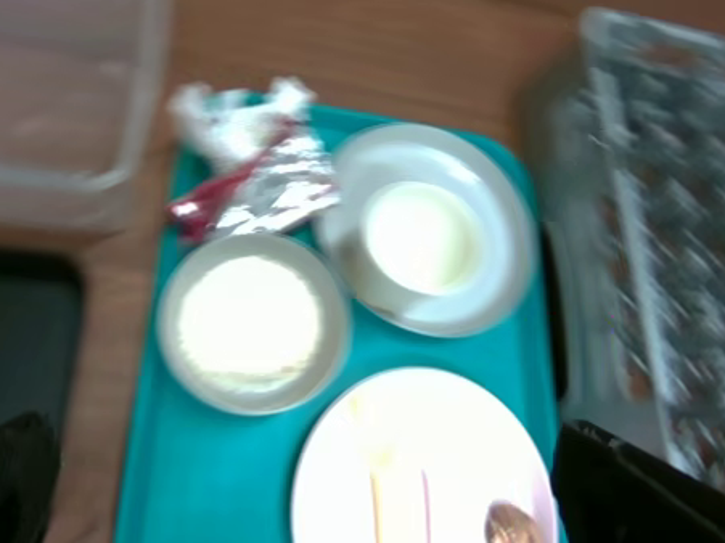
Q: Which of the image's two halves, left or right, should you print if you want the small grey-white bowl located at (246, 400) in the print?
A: left
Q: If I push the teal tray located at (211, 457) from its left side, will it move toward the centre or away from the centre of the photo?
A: toward the centre
